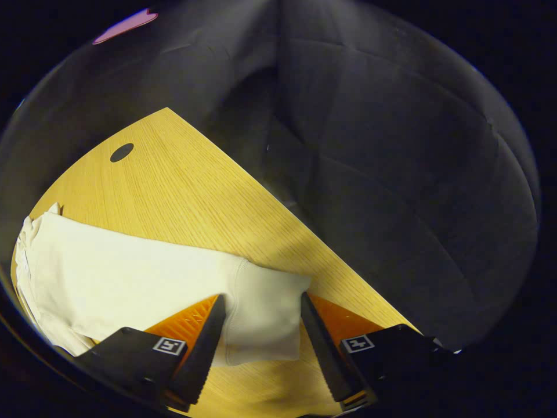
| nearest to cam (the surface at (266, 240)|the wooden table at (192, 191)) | the surface at (266, 240) |
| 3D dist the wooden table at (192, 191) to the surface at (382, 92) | 376 mm |
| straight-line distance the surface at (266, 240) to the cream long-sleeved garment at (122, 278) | 156 mm |
